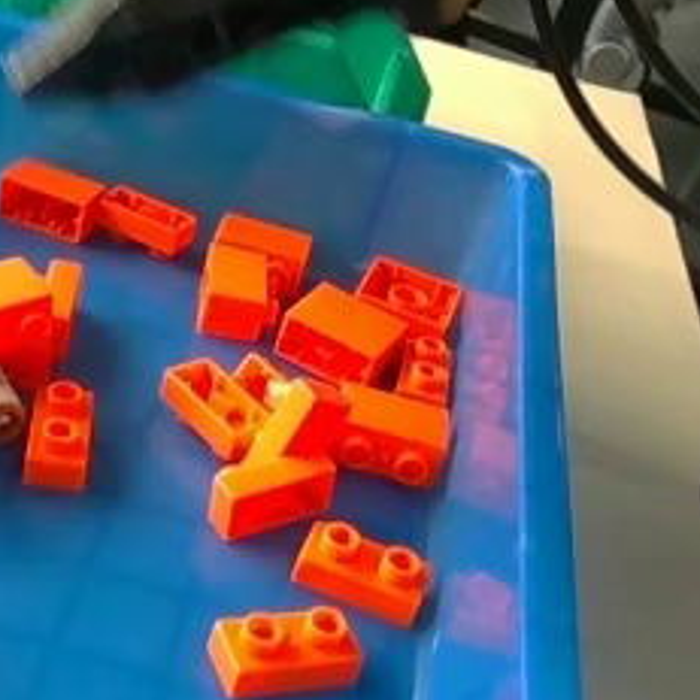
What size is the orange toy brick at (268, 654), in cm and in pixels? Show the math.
Physical size ≈ 3.2 cm
Opposite edges: (215, 661), (359, 643)
Apparent size = √((359 − 215)² + (661 − 643)²) = 145 px
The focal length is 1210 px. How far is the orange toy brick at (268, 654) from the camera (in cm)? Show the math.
Depth = focal length × physical size / apparent size = 1210 × 3.2 / 145 = 26.7 cm
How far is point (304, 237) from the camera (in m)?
0.39
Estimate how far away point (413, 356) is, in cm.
34.9
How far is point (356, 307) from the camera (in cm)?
36.1
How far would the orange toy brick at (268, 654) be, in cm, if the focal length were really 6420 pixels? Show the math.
Depth = focal length × physical size / apparent size = 6420 × 3.2 / 145 = 141.7 cm
